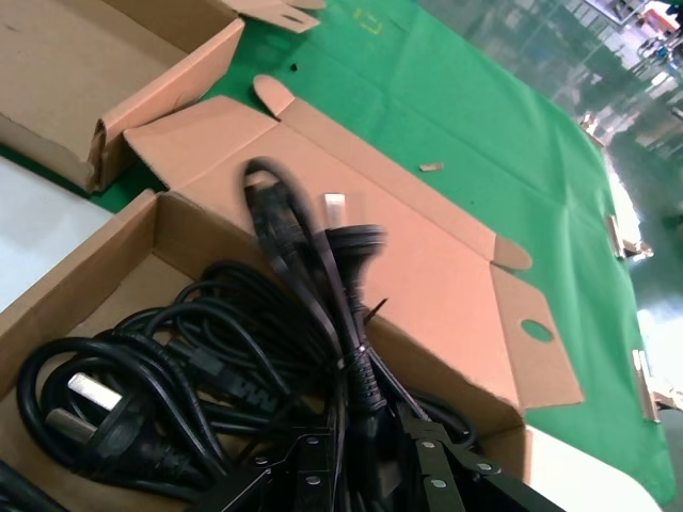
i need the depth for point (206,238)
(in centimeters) Around 22.6cm
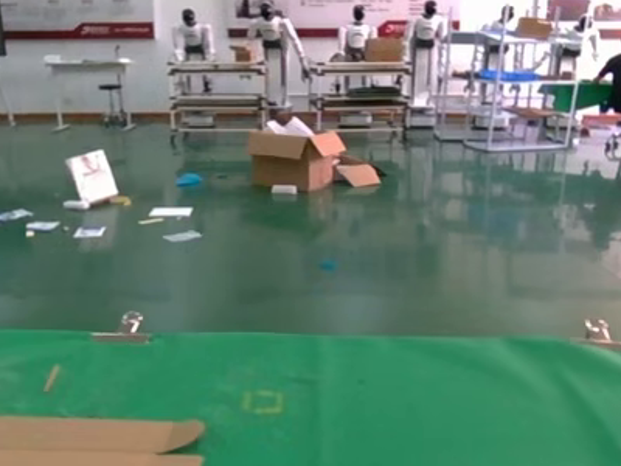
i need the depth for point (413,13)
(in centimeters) Around 668.2cm
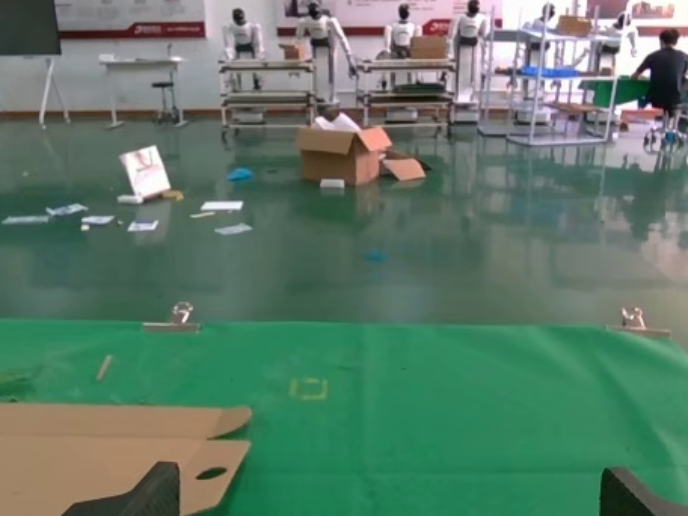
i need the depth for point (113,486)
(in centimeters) Around 45.6cm
